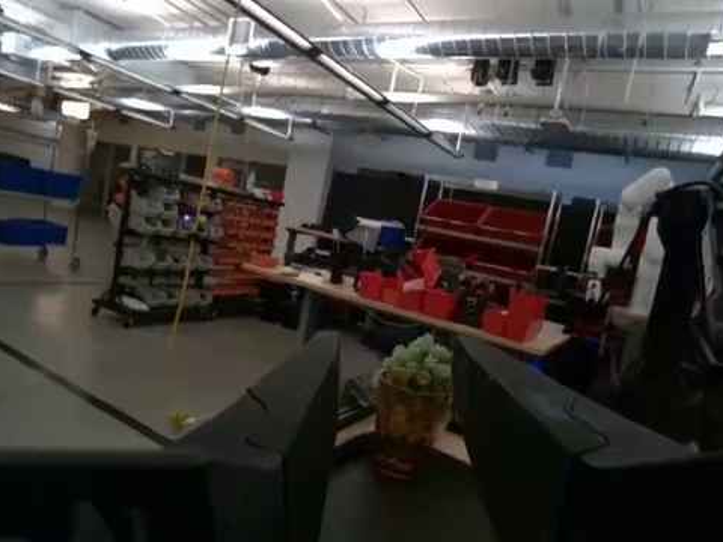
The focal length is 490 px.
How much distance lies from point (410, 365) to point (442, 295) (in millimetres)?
1643

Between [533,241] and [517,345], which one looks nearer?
[517,345]

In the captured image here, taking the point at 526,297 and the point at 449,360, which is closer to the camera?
the point at 449,360

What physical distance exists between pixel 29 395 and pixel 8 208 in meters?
2.703

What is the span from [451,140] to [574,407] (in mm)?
5222

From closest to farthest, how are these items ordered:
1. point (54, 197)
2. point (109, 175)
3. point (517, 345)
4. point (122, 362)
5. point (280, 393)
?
1. point (280, 393)
2. point (517, 345)
3. point (122, 362)
4. point (54, 197)
5. point (109, 175)

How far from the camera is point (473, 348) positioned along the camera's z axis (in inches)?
3.76

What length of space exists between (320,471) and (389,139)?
540.4 centimetres

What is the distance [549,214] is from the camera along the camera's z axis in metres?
3.447

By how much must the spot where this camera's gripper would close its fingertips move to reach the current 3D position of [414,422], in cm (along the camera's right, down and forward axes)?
(5.9, 17.4, 51.5)

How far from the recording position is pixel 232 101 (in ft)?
18.184

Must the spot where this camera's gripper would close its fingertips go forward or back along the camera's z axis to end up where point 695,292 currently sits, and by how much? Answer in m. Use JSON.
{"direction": "forward", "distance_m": 0.488}

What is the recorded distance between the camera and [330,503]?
51.8 centimetres

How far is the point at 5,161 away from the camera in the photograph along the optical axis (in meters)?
4.152

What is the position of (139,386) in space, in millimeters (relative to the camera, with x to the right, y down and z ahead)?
(-1305, 677, 2842)

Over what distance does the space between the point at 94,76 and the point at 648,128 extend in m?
5.415

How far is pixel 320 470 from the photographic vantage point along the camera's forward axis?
0.263ft

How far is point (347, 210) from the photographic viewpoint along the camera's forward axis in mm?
4883

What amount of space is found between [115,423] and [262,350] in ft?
5.691

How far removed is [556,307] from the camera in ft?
8.361

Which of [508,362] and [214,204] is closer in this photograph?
[508,362]

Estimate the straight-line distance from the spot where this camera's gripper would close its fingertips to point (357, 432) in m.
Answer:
0.602

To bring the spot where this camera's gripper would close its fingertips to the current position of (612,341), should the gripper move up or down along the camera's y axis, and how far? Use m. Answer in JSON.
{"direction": "down", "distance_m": 0.276}

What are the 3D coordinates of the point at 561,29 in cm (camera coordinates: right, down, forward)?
(130.2, -157.6, 317.3)

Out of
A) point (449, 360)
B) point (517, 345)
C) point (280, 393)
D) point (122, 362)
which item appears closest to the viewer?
point (280, 393)

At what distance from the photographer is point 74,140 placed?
5025mm

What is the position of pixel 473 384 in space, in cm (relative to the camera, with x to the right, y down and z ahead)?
(2.1, 2.2, 9.2)
